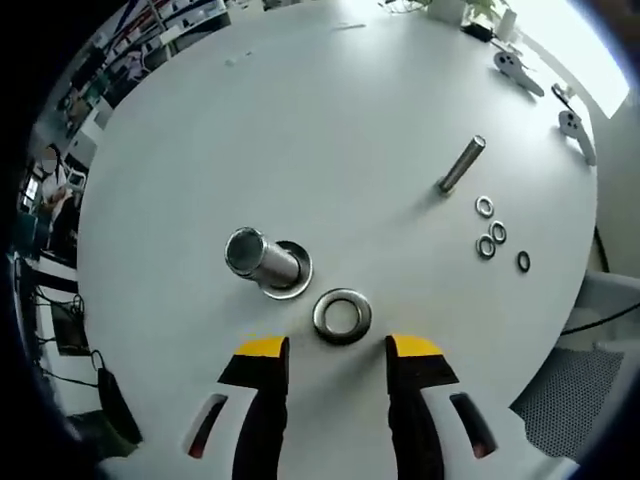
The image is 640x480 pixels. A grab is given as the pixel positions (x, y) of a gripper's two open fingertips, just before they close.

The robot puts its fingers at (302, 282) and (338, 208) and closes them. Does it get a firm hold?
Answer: No

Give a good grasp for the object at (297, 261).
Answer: [[256, 303], [291, 229]]

